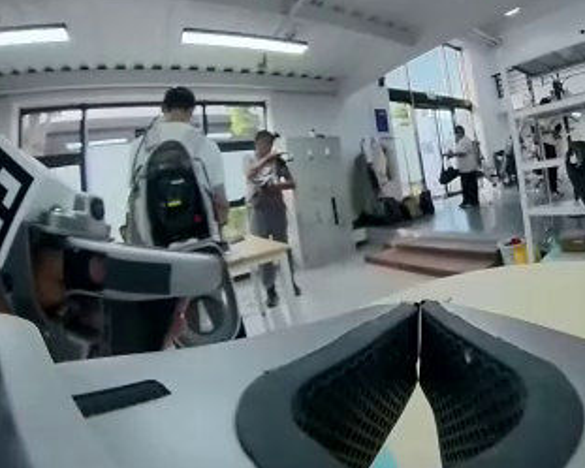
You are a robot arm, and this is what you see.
Q1. is the spot at pixel (283, 34) nearer to camera compared to the spot at pixel (459, 115)
A1. yes

Q2. How far apart are the spot at pixel (283, 34) and the spot at pixel (486, 232) in real space, point to point? (in cm) Leave out the unit.
A2. 338

Q3. Give the depth of the spot at pixel (486, 232) relative to the camera. (in cm) Leave out the unit.
A3. 283

Q4. Could you tell me how far apart the spot at pixel (313, 303) and the spot at pixel (459, 115) really are? (in cm) Leave out the unit.
A4. 481

Q5. Distance of the spot at pixel (567, 267) relative to the spot at pixel (382, 282)? (in cm) Leave out the unit.
A5. 253

